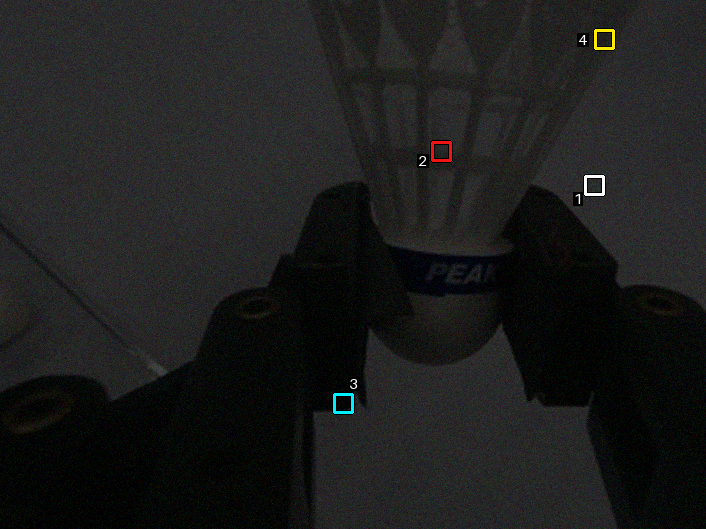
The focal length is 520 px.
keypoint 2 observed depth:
8.1 centimetres
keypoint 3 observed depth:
8.9 centimetres
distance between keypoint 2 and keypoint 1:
20.1 centimetres
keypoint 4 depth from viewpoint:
7.1 centimetres
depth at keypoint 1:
25.0 centimetres
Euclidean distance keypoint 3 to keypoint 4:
7.0 centimetres
